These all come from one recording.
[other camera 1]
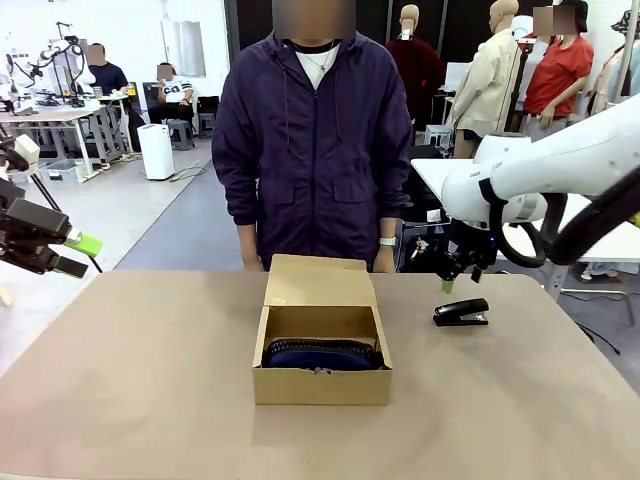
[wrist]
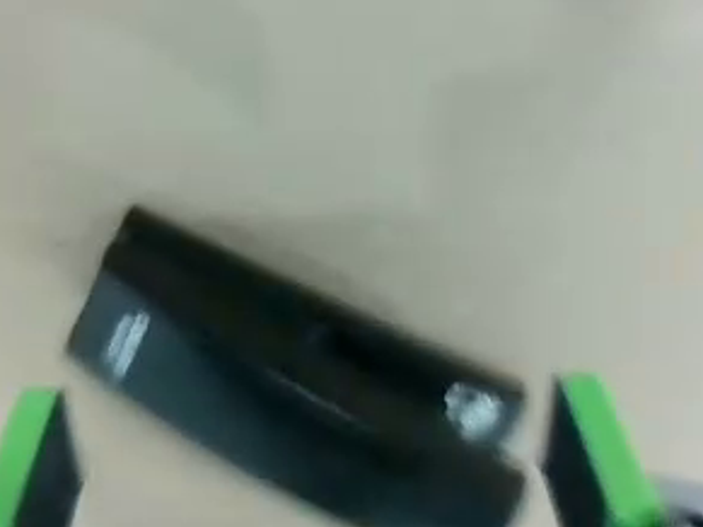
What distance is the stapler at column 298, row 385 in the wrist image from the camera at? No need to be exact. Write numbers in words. Eighteen centimetres.
